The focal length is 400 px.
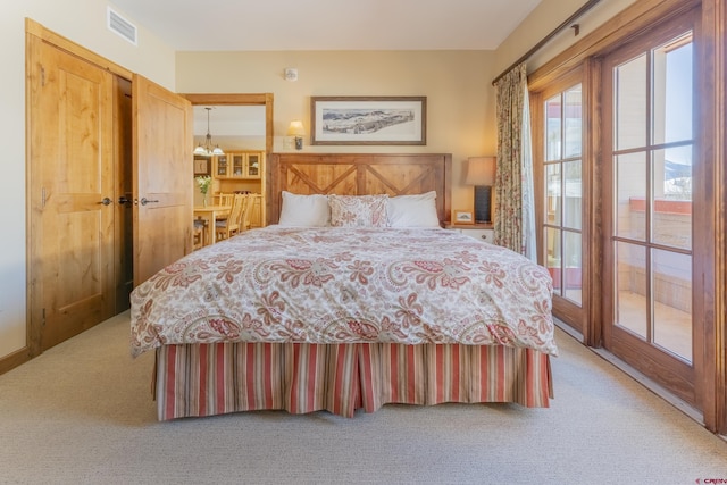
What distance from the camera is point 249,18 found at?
11.5 feet

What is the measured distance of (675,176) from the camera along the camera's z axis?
2.03 metres

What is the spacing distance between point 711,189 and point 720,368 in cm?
74

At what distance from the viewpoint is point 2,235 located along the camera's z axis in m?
2.30

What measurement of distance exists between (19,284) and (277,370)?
1869mm

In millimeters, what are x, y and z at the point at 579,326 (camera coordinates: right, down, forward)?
(1572, 611, 2889)

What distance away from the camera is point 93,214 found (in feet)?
10.2

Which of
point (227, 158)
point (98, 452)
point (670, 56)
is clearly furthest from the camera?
point (227, 158)

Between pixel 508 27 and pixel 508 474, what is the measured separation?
371 cm

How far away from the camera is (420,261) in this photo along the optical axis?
177cm

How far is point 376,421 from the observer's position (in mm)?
1767

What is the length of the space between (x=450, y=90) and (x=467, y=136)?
523 mm

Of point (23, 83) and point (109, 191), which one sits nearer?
point (23, 83)

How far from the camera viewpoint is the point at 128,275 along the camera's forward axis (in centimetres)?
363

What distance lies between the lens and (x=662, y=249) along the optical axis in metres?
2.13

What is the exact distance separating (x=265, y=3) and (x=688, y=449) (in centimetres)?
386

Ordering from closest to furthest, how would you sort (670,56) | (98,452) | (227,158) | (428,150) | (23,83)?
(98,452), (670,56), (23,83), (428,150), (227,158)

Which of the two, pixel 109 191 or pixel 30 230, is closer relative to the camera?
pixel 30 230

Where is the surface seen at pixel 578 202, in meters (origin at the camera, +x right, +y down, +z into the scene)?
(1.58, -0.29, 2.91)

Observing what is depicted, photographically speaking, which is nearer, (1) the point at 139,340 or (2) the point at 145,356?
(1) the point at 139,340

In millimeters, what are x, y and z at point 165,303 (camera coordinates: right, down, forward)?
(-818, 253, 1642)

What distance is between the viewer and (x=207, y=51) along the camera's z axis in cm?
427

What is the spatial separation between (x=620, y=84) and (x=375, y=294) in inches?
82.8
